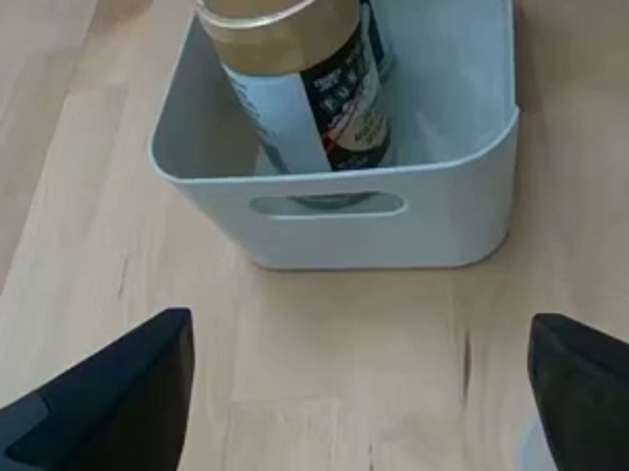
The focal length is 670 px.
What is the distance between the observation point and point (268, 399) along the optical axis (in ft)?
0.92

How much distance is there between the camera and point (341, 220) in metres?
0.26

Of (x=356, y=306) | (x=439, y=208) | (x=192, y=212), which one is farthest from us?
(x=192, y=212)

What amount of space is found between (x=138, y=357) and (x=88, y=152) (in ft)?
1.10

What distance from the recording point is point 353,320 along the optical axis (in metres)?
0.29

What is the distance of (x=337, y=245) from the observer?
27.7cm

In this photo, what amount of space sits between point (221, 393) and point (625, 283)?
0.17m

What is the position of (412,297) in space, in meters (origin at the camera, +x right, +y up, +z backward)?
(0.041, -0.026, -0.287)

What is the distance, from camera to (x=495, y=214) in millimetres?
262

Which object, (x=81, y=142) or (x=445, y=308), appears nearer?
(x=445, y=308)

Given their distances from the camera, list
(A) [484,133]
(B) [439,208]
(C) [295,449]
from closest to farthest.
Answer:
1. (B) [439,208]
2. (C) [295,449]
3. (A) [484,133]

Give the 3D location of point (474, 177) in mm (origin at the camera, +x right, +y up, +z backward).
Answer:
(54, 20, -232)

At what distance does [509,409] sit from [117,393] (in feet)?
0.68

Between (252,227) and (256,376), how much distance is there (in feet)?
0.22

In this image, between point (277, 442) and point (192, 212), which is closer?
point (277, 442)

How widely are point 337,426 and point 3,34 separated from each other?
1.323ft

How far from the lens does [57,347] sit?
0.33 m

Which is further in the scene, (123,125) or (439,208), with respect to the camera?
(123,125)

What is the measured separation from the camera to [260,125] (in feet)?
0.90

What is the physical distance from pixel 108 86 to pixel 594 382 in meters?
0.39

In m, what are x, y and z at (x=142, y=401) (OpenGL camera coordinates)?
(-0.021, -0.020, -0.081)

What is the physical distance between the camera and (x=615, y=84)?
1.035 feet

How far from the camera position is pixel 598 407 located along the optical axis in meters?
0.09
